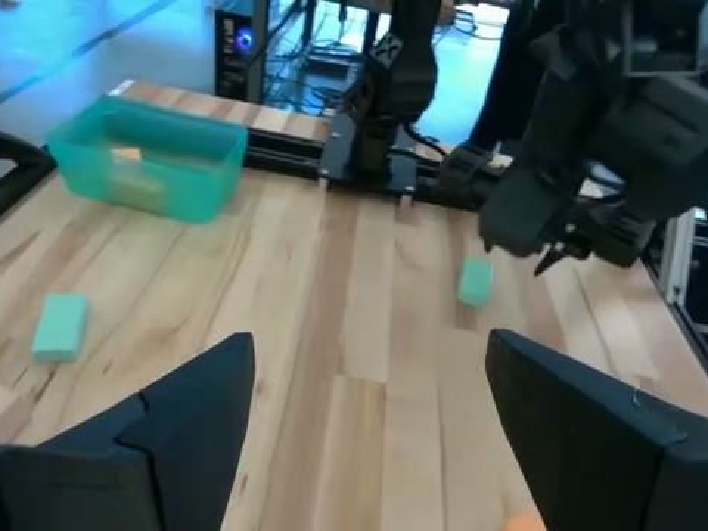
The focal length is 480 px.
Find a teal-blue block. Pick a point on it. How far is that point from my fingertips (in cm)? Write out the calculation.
Where the fingertips would meet: pixel (370, 354), depth ≈ 11.0 cm
Teal-blue block: pixel (61, 329), depth ≈ 37.5 cm
Ahead = object depth − fingertip depth = 37.5 − 11.0 = 26.5 cm
Right of the fingertips ≈ -21.9 cm
Down from the fingertips ≈ 2.7 cm
Distance = √(ahead² + right² + down²) = √(26.5² + (-21.9)² + 2.7²) = 34.5 cm
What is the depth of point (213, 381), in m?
0.080
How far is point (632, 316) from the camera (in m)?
0.519
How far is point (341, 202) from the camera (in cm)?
59.6
